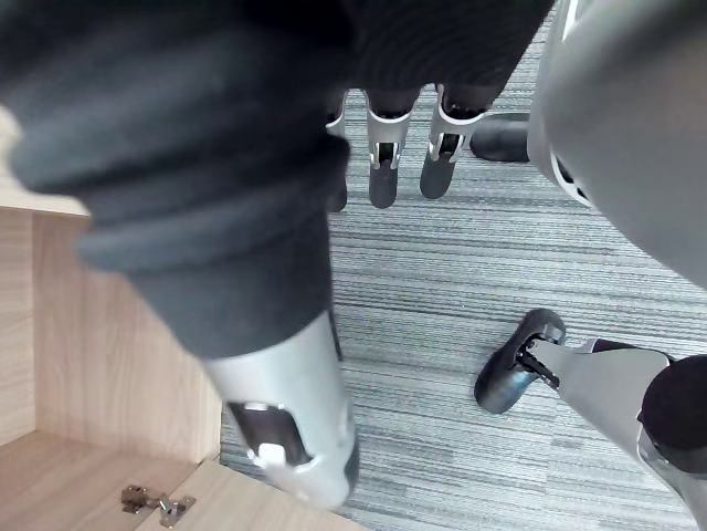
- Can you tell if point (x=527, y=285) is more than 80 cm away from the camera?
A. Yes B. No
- B. No
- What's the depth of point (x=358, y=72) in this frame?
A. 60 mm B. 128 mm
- A. 60 mm
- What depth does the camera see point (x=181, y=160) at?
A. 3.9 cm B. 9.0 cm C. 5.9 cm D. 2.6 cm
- A. 3.9 cm
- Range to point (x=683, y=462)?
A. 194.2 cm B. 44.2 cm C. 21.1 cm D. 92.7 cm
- C. 21.1 cm
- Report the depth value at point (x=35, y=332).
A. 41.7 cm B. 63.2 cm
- B. 63.2 cm
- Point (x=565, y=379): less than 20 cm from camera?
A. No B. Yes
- A. No
